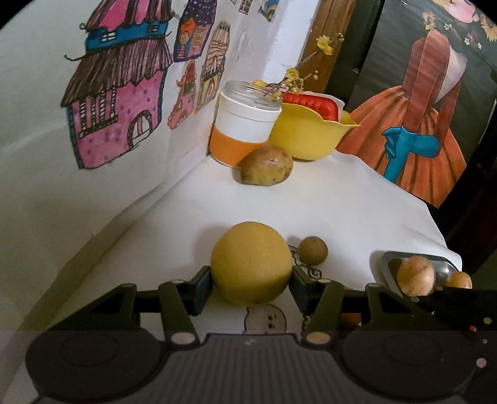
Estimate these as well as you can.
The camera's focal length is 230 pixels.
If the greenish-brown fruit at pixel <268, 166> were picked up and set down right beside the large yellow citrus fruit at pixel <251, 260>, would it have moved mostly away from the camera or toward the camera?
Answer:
Toward the camera
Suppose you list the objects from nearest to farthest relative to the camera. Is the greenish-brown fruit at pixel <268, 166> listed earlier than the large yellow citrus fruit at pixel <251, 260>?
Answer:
No
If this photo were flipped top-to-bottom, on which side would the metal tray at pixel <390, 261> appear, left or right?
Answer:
Right
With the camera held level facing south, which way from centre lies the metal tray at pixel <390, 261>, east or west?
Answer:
West
